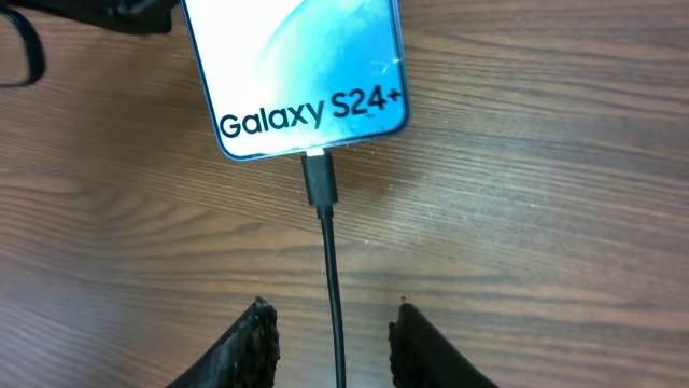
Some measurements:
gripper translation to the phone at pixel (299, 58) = left by 1.4 centimetres, up by 6.3 centimetres and forward by 5.4 centimetres
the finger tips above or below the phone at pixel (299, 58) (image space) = below
